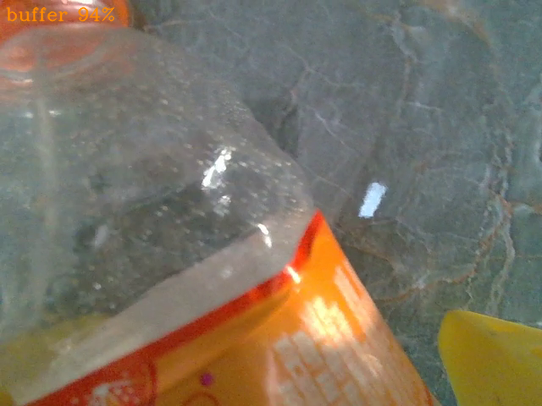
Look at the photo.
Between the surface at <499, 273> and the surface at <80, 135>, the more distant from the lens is the surface at <499, 273>.
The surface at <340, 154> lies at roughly 89 millimetres from the camera.
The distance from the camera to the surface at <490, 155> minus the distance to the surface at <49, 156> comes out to 22 millimetres.
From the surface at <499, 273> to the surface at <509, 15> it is 72 millimetres.
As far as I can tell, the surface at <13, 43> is 70 millimetres from the camera.
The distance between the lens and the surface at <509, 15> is 86 millimetres.
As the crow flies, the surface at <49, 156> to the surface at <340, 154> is 69 millimetres.
